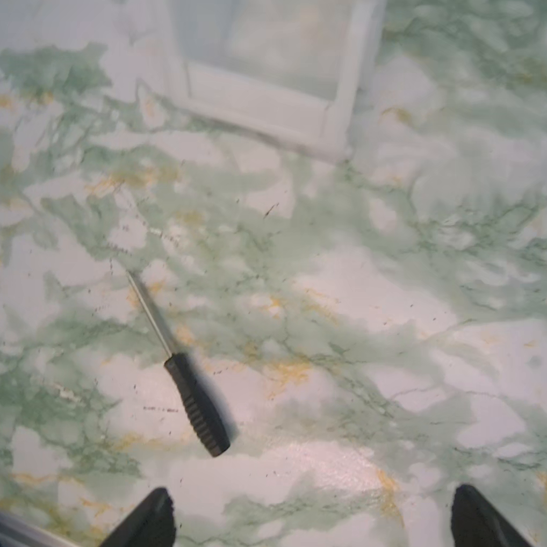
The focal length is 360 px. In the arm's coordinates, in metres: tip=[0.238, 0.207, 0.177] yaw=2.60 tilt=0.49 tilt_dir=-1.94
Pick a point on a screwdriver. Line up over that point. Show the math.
Screwdriver: at (202, 413)
Where the gripper would land: (318, 379)
Offset right in the picture ≈ -0.082 m
Offset up in the picture ≈ -0.020 m
Picture right, in the arm's axes = (cos(yaw), sin(yaw)) = (cos(2.60), sin(2.60)) = (-0.857, 0.516)
Picture up, in the arm's axes = (-sin(yaw), cos(yaw)) = (-0.516, -0.857)
Move = offset right × picture right + offset up × picture up = -0.082 × (-0.857, 0.516) + (-0.020) × (-0.516, -0.857) = (0.081, -0.025) m
Goal = tip + move = (0.238, 0.207) + (0.081, -0.025) = (0.319, 0.182) m
Length of the move = √(0.081² + (-0.025)²) = 0.085 m
Already lined up (within 0.02 m)? 0.085 ≥ 0.02, so no
